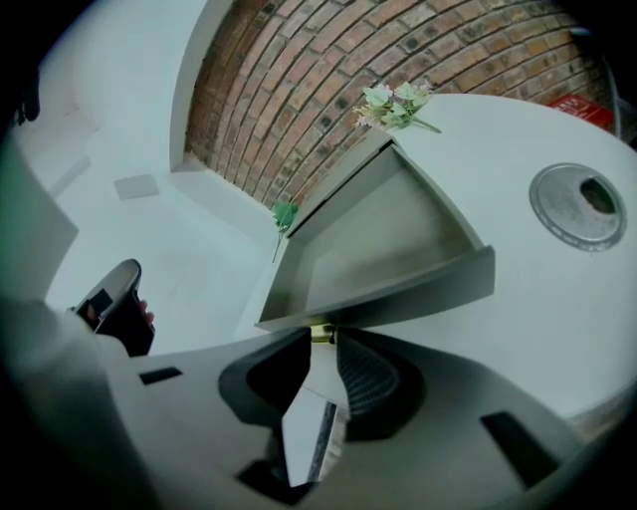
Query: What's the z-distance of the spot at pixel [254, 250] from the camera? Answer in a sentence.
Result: Judging by eye, the spot at pixel [254, 250] is 66.5 centimetres from the camera.
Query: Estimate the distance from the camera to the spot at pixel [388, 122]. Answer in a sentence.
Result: The estimated depth of the spot at pixel [388, 122] from the camera is 27.5 centimetres.
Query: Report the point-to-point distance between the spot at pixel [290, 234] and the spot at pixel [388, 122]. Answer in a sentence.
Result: The straight-line distance between the spot at pixel [290, 234] and the spot at pixel [388, 122] is 35.5 centimetres.
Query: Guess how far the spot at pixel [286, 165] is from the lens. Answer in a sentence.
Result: The distance from the camera to the spot at pixel [286, 165] is 55.6 centimetres.
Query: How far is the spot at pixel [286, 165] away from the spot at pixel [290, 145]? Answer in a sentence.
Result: The actual distance between the spot at pixel [286, 165] and the spot at pixel [290, 145] is close to 8.6 centimetres.
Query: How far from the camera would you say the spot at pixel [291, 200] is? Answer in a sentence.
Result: The distance between the lens and the spot at pixel [291, 200] is 69.1 centimetres.
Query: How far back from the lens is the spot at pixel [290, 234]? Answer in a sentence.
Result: The distance from the camera to the spot at pixel [290, 234] comes out to 28.2 centimetres.
